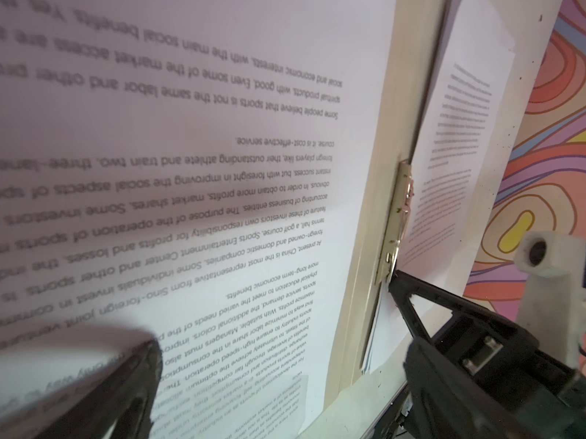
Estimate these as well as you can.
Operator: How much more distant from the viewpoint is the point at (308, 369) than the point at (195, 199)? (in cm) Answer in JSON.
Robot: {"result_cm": 9.2}
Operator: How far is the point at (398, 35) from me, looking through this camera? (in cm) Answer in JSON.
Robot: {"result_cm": 14.0}
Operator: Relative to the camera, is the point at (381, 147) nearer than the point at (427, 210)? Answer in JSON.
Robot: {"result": true}
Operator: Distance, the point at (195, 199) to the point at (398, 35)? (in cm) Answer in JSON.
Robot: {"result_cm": 14.0}
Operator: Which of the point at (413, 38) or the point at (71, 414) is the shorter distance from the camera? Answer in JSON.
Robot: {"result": "point at (71, 414)"}
